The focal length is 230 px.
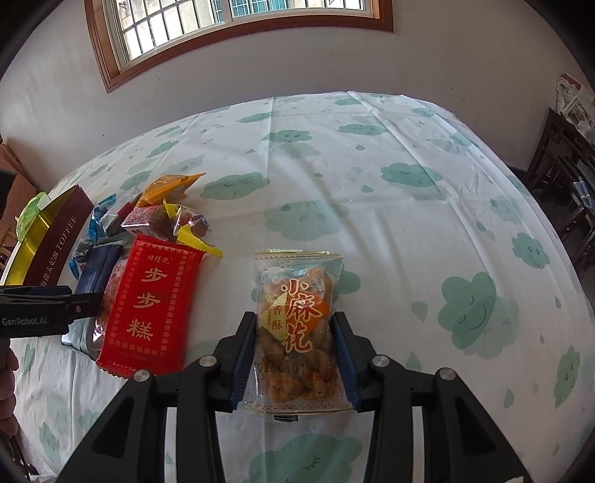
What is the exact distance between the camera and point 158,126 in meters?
0.968

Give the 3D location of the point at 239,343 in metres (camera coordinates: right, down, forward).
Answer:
(-0.021, 0.035, 0.085)

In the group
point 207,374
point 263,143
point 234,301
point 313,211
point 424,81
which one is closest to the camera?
point 207,374

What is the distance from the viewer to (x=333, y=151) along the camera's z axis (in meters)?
0.241

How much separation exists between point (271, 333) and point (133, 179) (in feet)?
1.092

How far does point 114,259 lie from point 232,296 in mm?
128

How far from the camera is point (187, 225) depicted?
0.472ft

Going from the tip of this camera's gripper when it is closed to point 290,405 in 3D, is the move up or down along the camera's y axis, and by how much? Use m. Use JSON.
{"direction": "down", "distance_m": 0.032}

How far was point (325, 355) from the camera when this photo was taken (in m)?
0.098

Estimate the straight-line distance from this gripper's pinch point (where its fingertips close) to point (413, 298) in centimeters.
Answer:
7.6

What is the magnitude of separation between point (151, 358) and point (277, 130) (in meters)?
0.310

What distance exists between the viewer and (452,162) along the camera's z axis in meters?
0.218

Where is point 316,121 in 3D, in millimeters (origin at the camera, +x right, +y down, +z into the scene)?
(36, -207, 304)

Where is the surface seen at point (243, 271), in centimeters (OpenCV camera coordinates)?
(-3.4, 1.0, 15.6)

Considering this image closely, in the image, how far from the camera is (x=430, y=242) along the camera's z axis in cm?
15.3

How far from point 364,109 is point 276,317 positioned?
391mm

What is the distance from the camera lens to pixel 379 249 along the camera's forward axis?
15.5 centimetres

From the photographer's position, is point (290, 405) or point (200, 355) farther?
point (200, 355)

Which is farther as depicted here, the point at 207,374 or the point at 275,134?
the point at 275,134

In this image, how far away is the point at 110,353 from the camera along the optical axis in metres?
0.096

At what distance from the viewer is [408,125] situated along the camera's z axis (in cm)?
28.6

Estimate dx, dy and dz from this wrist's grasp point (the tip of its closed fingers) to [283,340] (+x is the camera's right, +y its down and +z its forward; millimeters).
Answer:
(-6, 2, -28)

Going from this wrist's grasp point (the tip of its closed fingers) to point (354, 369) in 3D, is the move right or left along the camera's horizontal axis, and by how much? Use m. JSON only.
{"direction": "right", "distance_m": 0.021}

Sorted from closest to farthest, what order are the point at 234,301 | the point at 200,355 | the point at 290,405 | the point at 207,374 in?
the point at 207,374 → the point at 290,405 → the point at 200,355 → the point at 234,301

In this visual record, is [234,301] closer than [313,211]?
Yes

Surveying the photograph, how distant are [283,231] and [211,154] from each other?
18.5 cm
